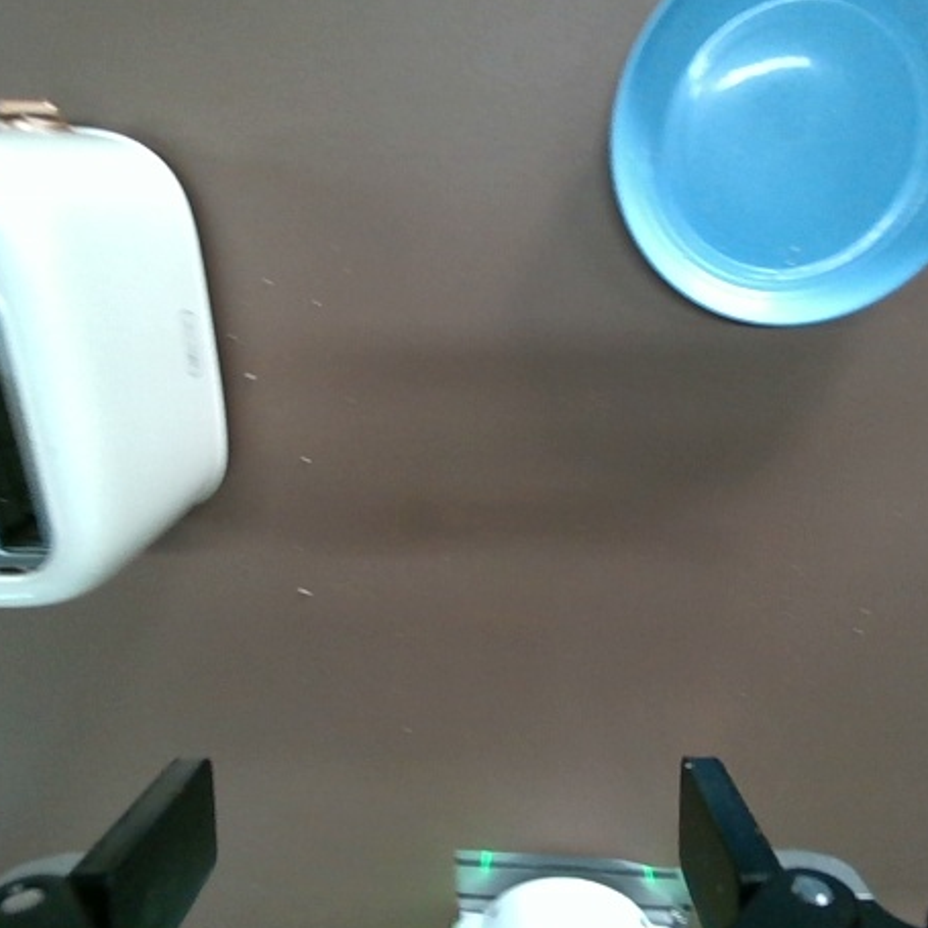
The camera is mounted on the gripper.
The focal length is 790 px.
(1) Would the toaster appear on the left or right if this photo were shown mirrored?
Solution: right
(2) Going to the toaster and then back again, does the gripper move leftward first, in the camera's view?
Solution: yes
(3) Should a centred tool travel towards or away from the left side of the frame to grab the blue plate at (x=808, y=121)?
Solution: away from
